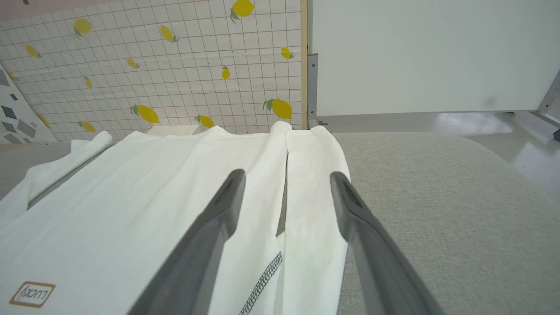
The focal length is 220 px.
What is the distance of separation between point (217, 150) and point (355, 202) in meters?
0.32

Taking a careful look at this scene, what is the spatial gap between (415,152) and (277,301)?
31.1 centimetres

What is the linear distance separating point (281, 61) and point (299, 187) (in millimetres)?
638

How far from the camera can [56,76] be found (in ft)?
2.82

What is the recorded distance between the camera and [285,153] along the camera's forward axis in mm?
344

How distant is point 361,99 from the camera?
3.371 feet

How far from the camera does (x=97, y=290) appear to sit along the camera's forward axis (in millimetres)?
179

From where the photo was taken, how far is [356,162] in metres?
0.32

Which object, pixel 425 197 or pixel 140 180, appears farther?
pixel 140 180

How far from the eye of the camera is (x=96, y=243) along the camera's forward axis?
0.22 m

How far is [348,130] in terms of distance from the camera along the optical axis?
1.09 metres

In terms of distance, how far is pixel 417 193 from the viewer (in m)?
0.27

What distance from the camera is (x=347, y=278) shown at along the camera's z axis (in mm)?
173

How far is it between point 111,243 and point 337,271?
22.9 cm

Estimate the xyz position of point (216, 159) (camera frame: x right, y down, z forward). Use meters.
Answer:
(-0.101, 0.004, 0.345)

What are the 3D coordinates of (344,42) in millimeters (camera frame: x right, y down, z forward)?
(272, -480, 888)

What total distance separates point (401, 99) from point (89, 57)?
1.35 metres

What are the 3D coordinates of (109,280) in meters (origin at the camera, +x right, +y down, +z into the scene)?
(-0.154, 0.112, 0.186)

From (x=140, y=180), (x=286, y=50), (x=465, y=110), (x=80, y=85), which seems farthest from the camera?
(x=465, y=110)

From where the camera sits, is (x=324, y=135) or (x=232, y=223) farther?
(x=324, y=135)

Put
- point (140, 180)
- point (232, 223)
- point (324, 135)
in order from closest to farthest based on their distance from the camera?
point (232, 223), point (140, 180), point (324, 135)

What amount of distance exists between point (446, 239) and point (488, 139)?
111.9 cm

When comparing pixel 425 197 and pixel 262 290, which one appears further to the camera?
pixel 425 197
